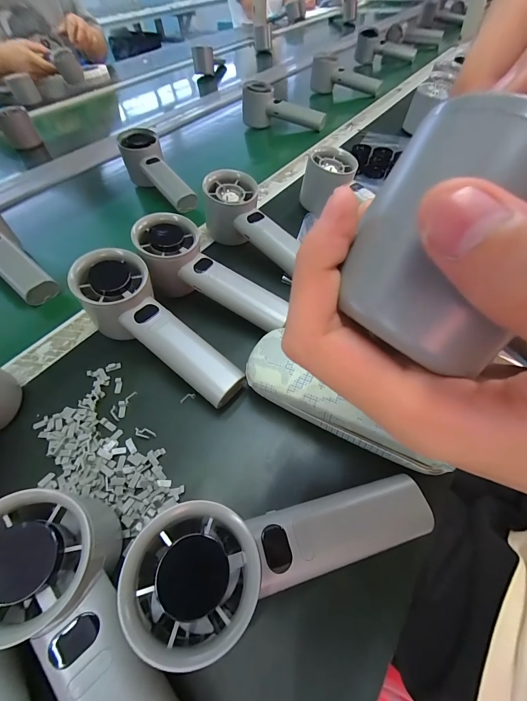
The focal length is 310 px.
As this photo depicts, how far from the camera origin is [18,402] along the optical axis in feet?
0.797

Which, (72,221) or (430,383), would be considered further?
(72,221)

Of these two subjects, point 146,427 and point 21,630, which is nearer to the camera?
point 21,630

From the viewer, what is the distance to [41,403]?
0.803 ft

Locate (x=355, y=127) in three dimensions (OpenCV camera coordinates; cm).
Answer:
(16.2, -39.4, 54.6)

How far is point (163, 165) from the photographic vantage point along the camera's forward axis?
1.422 ft

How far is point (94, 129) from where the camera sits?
87.3cm

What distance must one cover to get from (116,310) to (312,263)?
206mm

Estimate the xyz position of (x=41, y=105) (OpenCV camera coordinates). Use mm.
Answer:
(-579, -642, 825)

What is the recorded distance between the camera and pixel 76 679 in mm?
126

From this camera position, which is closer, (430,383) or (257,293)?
(430,383)

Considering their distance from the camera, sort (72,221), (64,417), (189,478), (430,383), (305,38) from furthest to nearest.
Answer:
(305,38) → (72,221) → (64,417) → (189,478) → (430,383)

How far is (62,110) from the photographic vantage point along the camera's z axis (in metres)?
0.814

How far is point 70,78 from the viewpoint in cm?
87.9

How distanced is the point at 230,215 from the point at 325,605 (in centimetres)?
32.4

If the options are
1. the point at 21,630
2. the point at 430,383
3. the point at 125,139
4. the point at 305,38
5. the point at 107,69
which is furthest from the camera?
the point at 305,38

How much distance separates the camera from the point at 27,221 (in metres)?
0.525

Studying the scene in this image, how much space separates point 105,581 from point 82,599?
0.037 feet

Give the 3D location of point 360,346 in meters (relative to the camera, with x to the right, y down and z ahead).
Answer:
(0.027, -0.001, 0.083)

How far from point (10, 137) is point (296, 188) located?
0.595 meters

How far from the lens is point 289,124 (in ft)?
1.879

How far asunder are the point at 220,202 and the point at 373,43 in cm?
87.5

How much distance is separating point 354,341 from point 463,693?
12.85 inches
